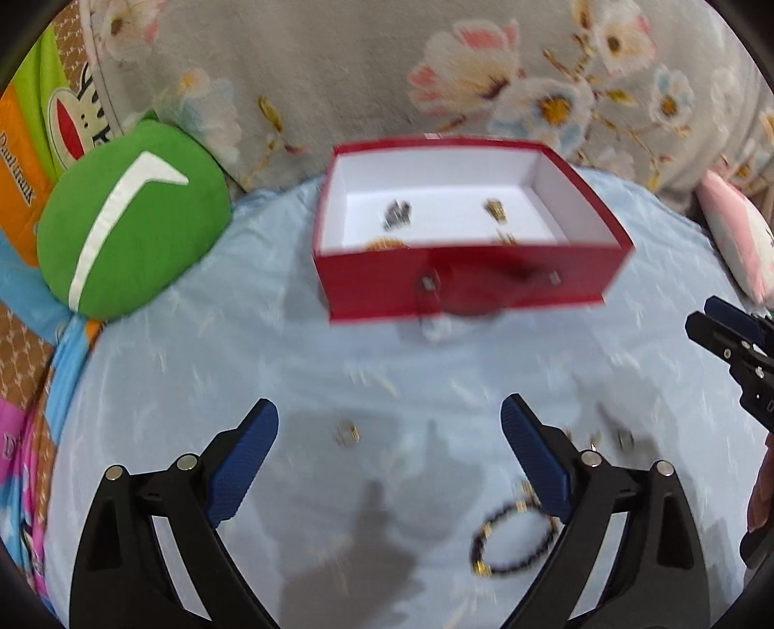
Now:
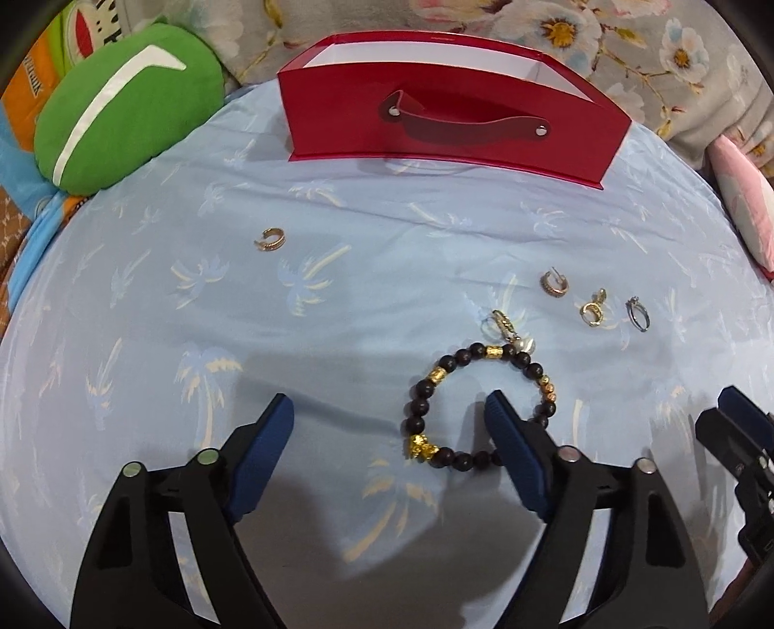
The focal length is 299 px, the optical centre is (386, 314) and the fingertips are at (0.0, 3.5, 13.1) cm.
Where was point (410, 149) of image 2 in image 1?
[441, 309]
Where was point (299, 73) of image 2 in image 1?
[334, 256]
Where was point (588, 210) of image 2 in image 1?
[592, 340]
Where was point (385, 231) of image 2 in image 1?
[438, 423]
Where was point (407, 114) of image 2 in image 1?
[444, 297]
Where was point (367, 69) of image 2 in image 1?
[403, 252]
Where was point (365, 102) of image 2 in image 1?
[401, 277]
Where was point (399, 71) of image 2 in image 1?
[434, 252]
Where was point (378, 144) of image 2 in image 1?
[412, 307]
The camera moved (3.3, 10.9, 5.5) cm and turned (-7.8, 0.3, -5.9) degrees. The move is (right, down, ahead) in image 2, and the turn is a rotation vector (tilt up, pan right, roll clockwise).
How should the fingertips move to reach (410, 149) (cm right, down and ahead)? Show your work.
Match in image 1: (441, 309)
Lens distortion: too large to triangulate
Depth by eye ≈ 23.8 cm
Right of the camera ≈ 2.1 cm
Down from the camera ≈ -14.7 cm
Offset = (right, down, depth) − fingertips = (2.1, -14.7, 23.8) − (0.0, 3.5, 13.1) = (2.1, -18.2, 10.7) cm
Would closing now pinch that exact spot? no
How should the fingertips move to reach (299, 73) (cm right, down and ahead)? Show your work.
Match in image 1: (334, 256)
Lens distortion: too large to triangulate
Depth by eye ≈ 17.1 cm
Right of the camera ≈ -6.9 cm
Down from the camera ≈ -19.0 cm
Offset = (right, down, depth) − fingertips = (-6.9, -19.0, 17.1) − (0.0, 3.5, 13.1) = (-6.9, -22.5, 4.0) cm
Would closing now pinch that exact spot? no
